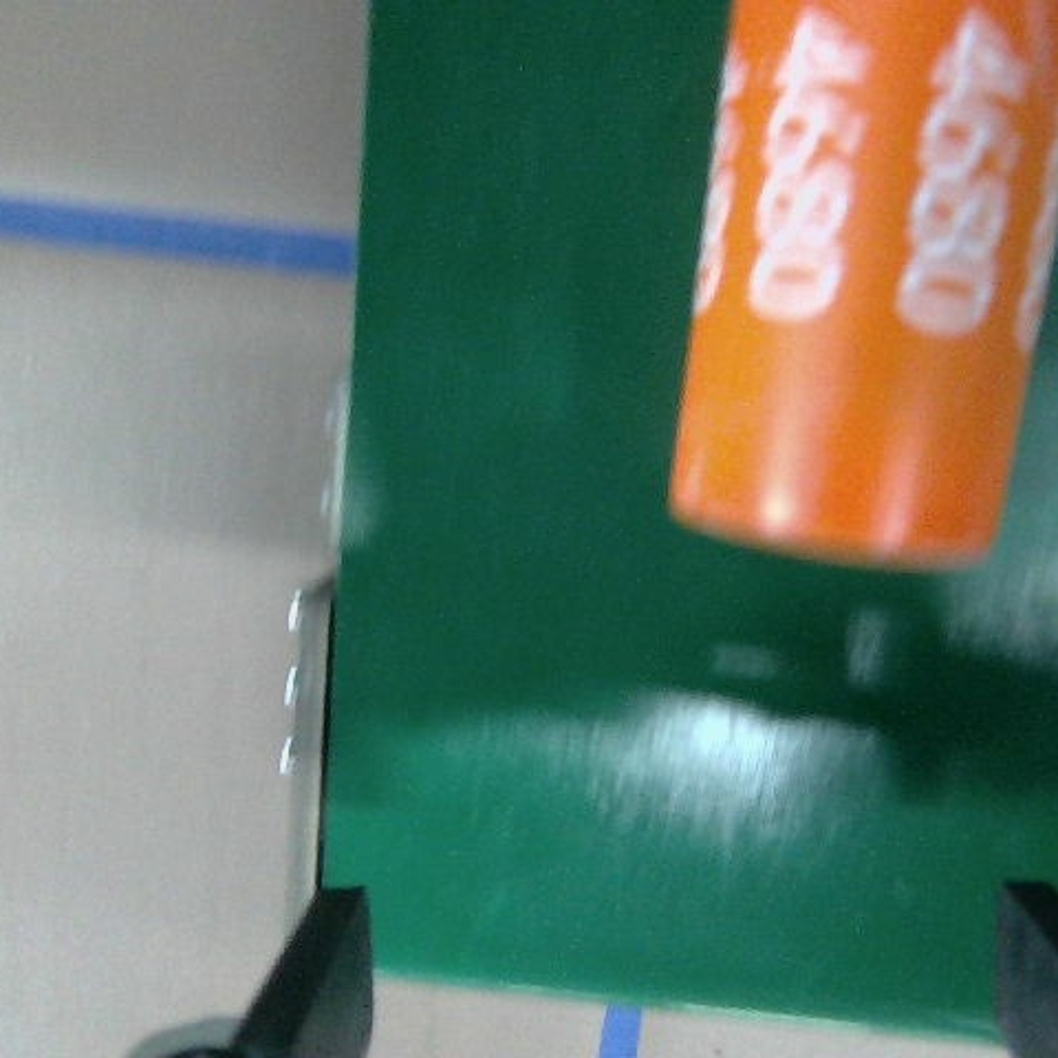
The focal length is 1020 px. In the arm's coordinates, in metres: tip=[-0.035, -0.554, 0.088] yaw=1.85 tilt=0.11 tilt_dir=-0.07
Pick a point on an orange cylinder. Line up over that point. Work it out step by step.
Orange cylinder: pixel (893, 133)
Spot straight below the gripper: (682, 842)
Gap right in the picture ≈ 0.025 m
Gap up in the picture ≈ 0.112 m
Picture right, in the arm's axes = (cos(yaw), sin(yaw)) = (cos(1.85), sin(1.85)) = (-0.276, 0.961)
Picture up, in the arm's axes = (-sin(yaw), cos(yaw)) = (-0.961, -0.276)
Move = gap right × picture right + gap up × picture up = 0.025 × (-0.276, 0.961) + 0.112 × (-0.961, -0.276) = (-0.115, -0.007) m
Goal = tip + move = (-0.035, -0.554) + (-0.115, -0.007) = (-0.150, -0.561) m
Length of the move = √((-0.115)² + (-0.007)²) = 0.115 m
Lined up to begin with (within 0.02 m)? 0.115 ≥ 0.02, so no
